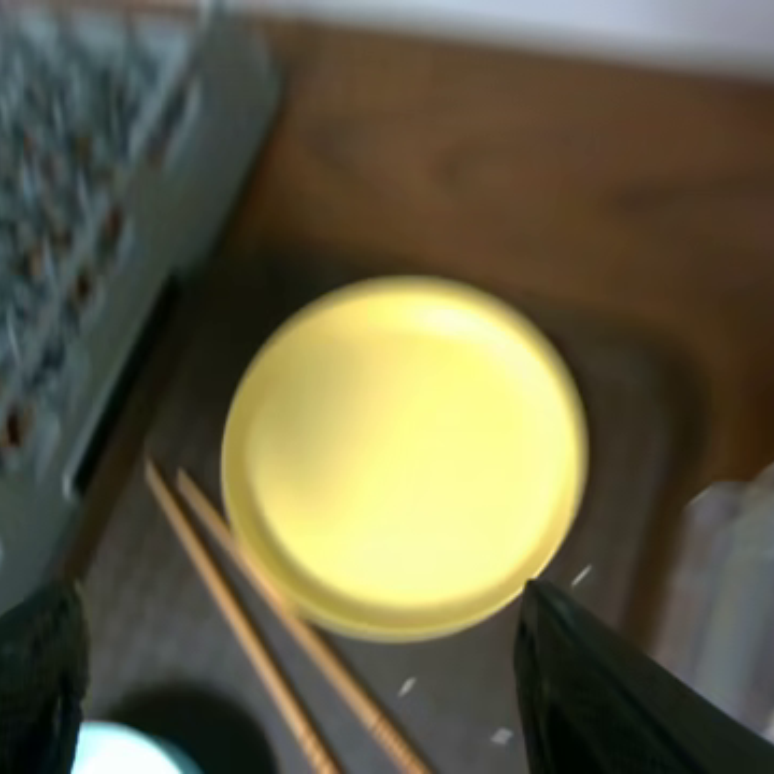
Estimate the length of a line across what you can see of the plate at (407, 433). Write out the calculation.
Real size ≈ 18.9 cm
Opposite edges: (275, 584), (532, 327)
Apparent size = √((532 - 275)² + (584 - 327)²) = 363 px
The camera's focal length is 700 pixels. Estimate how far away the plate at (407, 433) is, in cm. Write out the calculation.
Depth = focal length · real size / apparent size = 700 · 18.9 / 363 = 36.4 cm
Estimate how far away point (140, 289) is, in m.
0.41
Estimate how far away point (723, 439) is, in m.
0.34
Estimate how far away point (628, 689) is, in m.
0.07
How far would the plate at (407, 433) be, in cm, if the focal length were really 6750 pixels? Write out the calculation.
Depth = focal length · real size / apparent size = 6750 · 18.9 / 363 = 351.4 cm
